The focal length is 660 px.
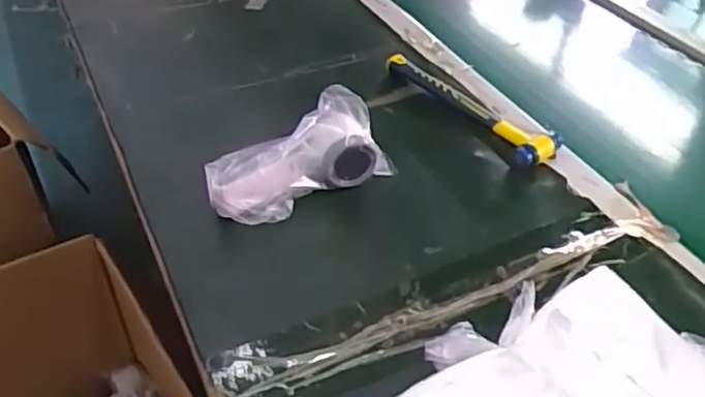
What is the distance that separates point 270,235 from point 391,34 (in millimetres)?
400

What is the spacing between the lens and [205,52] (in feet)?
2.85

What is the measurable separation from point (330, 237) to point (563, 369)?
10.69 inches

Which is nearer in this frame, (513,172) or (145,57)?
(513,172)

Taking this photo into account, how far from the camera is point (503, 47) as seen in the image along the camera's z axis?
2.77 m

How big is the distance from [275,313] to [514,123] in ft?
1.20

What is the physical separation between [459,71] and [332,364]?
0.47 m

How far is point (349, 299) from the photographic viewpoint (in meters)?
0.56

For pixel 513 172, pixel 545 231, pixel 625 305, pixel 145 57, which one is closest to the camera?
pixel 625 305

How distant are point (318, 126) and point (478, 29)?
2173 millimetres

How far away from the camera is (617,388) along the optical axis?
0.43 m

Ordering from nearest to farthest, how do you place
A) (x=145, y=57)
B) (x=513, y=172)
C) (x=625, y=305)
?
1. (x=625, y=305)
2. (x=513, y=172)
3. (x=145, y=57)

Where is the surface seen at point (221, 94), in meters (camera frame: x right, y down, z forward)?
(-0.157, -0.125, 0.790)

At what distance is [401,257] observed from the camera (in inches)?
23.94

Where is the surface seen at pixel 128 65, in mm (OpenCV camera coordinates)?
(-290, -172, 849)

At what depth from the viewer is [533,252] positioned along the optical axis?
23.65 inches

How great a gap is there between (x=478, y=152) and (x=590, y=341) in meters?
0.29

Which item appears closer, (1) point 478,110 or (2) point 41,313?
(1) point 478,110

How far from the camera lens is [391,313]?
1.802 ft

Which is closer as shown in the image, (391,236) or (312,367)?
(312,367)

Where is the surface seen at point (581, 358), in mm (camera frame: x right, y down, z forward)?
(153, 107, 438)

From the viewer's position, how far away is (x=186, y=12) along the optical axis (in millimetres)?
943

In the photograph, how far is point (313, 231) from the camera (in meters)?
0.64
